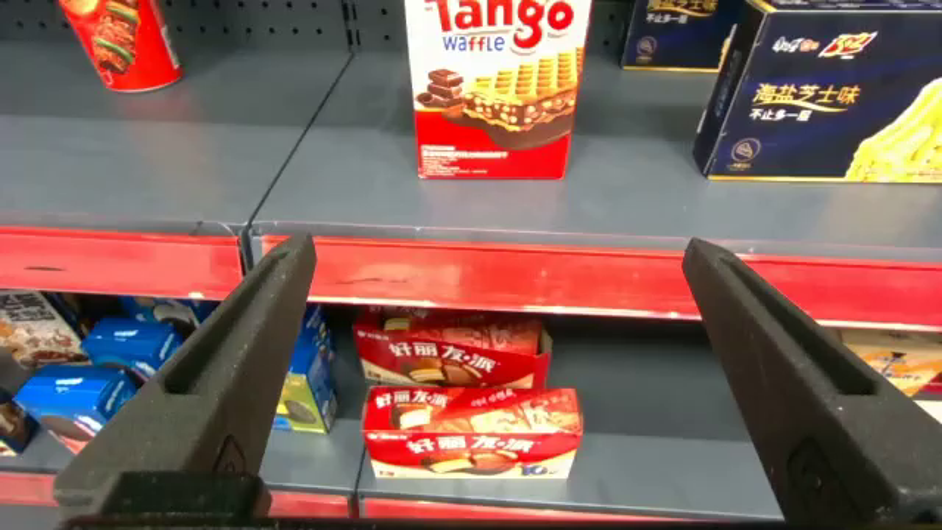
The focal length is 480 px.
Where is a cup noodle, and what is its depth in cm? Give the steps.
Pixel: (446, 433)
Edges: (365, 432), (582, 432)
Size in the image = 582 - 365 = 217 px
Real size ≈ 22.7 cm
Distance from the camera = focal length × real size / size in the image = 480 × 22.7 / 217 = 50.2 cm
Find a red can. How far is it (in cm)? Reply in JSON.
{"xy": [119, 27], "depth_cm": 39.1}
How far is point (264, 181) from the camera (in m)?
0.320
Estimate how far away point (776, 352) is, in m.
0.087
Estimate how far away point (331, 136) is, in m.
0.362
